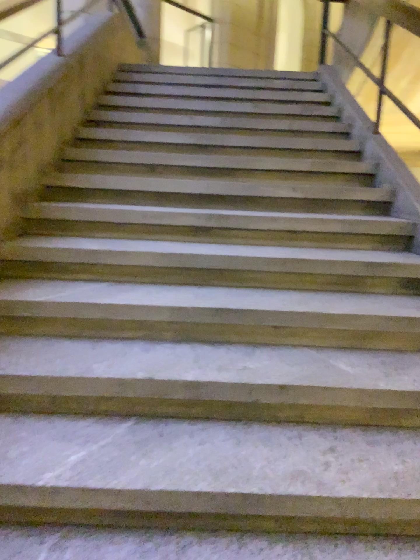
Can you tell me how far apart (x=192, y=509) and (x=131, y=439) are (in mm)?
288

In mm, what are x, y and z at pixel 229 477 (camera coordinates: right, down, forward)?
(55, 544, 1256)

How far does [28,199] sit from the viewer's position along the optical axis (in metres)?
2.34

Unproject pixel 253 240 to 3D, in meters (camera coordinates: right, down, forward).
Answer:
(0.22, -0.17, 2.34)

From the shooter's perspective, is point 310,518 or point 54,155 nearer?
point 310,518

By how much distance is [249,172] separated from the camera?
2871 mm

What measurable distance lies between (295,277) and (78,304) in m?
0.95

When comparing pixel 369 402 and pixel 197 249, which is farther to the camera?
pixel 197 249

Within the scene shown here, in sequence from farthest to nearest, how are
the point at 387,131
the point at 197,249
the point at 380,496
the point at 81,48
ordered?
the point at 387,131 > the point at 81,48 > the point at 197,249 > the point at 380,496

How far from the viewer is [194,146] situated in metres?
3.23

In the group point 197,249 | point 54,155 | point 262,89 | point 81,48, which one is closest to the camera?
point 197,249

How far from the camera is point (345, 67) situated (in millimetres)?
4410

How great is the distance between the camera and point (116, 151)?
10.0ft

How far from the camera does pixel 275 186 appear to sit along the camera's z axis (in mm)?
2701

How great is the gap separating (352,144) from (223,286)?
1708 millimetres

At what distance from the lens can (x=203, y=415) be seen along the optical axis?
1.54m

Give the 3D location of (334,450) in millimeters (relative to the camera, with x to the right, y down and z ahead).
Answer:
(372, 523, 1388)

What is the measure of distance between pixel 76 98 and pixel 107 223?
1.34 meters

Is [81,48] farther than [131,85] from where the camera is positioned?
No

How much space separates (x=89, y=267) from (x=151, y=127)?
5.73 ft

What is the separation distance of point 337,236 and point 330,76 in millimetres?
2617

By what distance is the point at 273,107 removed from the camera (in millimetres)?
3824

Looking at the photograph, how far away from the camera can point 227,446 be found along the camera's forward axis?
4.55 ft
